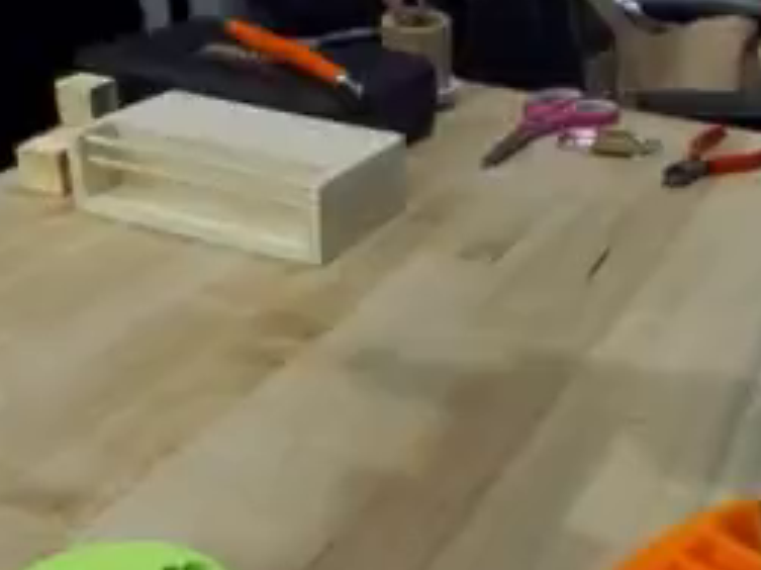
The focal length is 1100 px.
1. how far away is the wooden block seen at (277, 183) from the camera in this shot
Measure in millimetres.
665 mm
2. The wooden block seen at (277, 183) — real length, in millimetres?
212 mm
